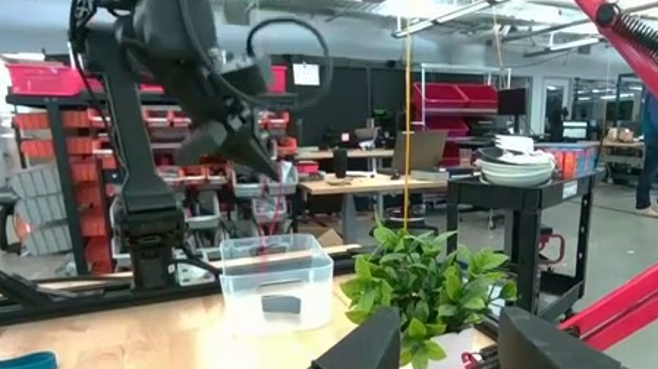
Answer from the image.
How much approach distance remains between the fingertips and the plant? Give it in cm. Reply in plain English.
The plant: 25.9 cm.
